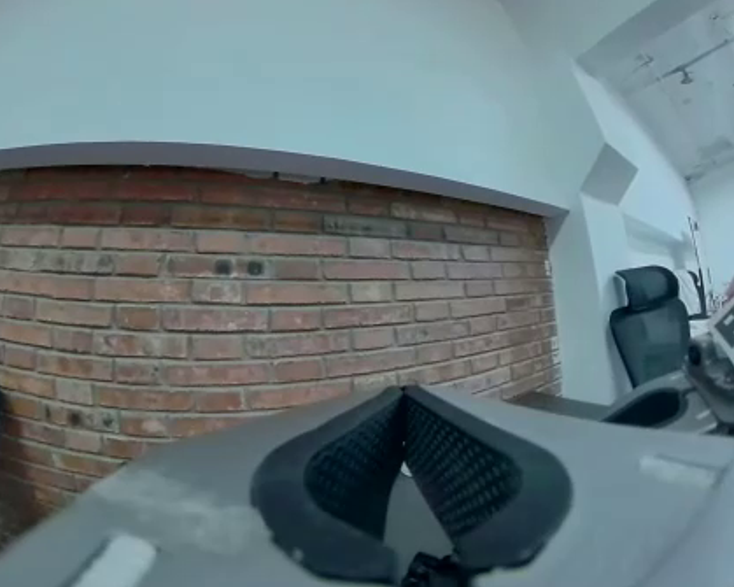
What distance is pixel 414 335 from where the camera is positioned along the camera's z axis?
2.244 ft

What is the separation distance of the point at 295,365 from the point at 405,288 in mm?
328

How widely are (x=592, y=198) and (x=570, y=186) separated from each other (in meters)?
0.124

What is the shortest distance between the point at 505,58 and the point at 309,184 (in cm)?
105.7

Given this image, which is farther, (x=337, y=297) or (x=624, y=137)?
(x=624, y=137)

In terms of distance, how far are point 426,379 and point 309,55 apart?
0.886 meters

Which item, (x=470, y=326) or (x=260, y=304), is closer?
(x=260, y=304)

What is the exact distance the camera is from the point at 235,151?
1.485 ft

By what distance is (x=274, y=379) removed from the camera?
1.869 ft

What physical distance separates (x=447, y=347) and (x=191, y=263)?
66.3cm

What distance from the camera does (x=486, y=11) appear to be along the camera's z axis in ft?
2.622

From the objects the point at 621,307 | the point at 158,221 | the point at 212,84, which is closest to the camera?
the point at 212,84

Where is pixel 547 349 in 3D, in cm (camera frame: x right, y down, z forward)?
(65.2, 22.7, 85.0)

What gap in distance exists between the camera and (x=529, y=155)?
0.731 m

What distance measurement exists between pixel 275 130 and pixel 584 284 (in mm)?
1054

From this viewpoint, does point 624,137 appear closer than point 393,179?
No

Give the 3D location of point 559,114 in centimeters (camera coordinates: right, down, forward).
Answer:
(76.7, -69.2, 73.6)

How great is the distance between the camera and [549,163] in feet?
2.530

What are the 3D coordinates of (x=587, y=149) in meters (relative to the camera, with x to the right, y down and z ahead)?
(0.793, -0.492, 0.667)

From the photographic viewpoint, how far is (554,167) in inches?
30.69

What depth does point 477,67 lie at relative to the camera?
0.692 m

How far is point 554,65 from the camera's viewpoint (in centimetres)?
69.1

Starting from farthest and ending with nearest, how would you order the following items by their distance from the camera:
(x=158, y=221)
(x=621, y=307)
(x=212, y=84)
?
(x=621, y=307) > (x=158, y=221) > (x=212, y=84)
